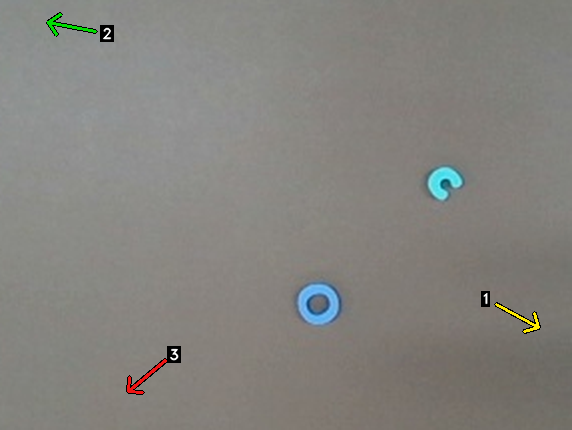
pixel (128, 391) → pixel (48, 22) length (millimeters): 299
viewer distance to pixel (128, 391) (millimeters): 630
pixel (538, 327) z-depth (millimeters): 604
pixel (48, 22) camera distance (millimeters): 615
